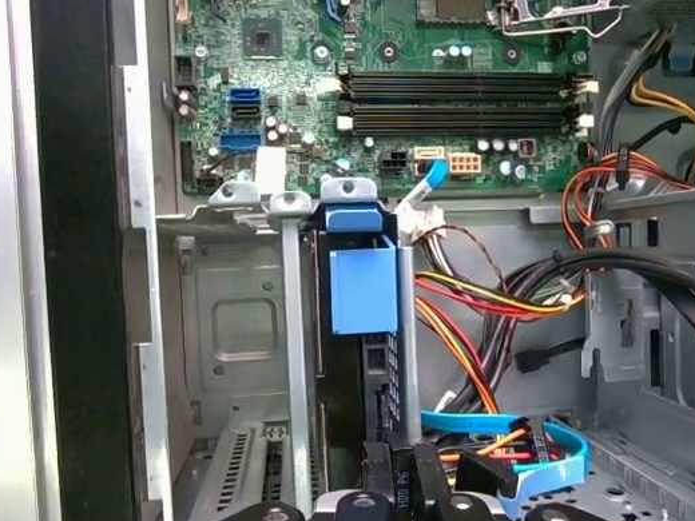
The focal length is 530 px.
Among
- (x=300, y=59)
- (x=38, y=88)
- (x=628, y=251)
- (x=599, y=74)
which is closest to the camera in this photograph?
(x=38, y=88)

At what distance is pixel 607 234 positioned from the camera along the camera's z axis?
28.5 cm

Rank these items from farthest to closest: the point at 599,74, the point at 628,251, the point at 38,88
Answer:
the point at 599,74, the point at 628,251, the point at 38,88

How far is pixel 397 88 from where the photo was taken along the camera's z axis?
11.64 inches

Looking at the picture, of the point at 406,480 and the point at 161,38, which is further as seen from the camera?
the point at 161,38

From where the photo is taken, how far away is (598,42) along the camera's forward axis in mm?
326

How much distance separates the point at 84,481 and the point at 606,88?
1.116ft

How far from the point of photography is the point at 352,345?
167 mm

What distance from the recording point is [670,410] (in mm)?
261

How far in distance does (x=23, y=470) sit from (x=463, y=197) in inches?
11.83

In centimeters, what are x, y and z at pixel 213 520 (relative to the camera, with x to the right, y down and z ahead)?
(-5.0, 9.6, 19.6)

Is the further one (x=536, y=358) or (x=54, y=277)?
(x=536, y=358)

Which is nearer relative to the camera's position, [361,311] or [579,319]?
[361,311]

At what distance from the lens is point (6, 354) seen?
0.996 ft

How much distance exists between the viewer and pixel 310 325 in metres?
0.17

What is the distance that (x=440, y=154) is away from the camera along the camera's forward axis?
0.30m

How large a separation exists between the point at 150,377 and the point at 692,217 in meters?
0.24

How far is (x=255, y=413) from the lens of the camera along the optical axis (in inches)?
12.25

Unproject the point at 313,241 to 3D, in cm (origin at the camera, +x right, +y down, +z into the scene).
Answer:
(-1.1, -0.6, 16.8)

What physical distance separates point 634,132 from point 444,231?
0.14 meters

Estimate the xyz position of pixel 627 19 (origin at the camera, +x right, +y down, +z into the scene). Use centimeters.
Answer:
(16.0, -13.8, 29.4)

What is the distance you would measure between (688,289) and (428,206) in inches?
5.60

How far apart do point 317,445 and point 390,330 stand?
43 mm
